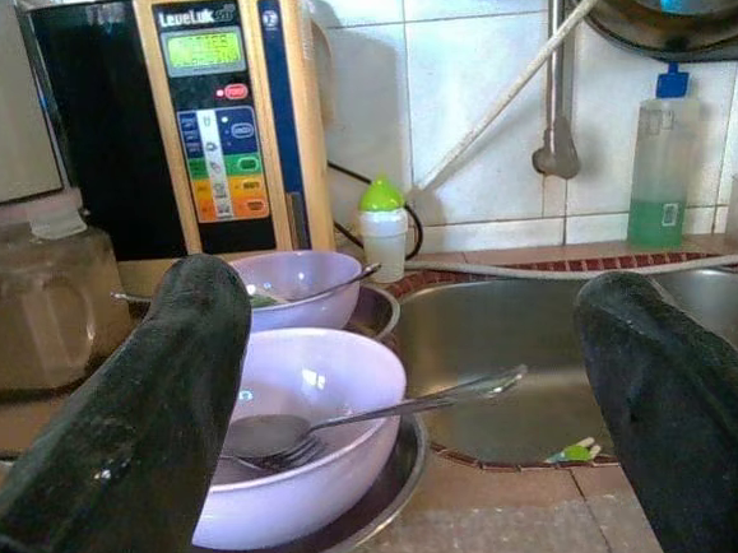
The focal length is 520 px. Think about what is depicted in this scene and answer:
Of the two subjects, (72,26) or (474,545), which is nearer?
(474,545)

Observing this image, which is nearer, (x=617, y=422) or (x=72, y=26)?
(x=617, y=422)

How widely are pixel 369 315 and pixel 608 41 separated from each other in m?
0.423

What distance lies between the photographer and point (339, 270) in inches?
17.50

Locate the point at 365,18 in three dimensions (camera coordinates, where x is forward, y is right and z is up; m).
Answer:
(0.571, -0.004, 0.285)

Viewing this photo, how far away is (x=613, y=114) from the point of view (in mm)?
602

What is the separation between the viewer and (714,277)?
54.6 cm

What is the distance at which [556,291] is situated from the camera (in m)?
0.568

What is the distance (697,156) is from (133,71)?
24.44 inches

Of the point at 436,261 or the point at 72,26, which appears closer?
the point at 72,26

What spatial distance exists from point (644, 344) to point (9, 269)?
0.394 metres

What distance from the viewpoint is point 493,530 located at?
0.777 feet

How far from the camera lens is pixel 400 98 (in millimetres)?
597

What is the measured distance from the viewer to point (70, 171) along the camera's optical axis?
46.2 cm

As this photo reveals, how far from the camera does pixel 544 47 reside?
0.526m

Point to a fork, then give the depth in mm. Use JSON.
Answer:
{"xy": [389, 405], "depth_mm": 239}

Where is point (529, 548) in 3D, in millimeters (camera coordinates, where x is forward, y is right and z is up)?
(225, 71, -121)

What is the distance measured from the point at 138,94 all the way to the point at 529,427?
0.490 metres
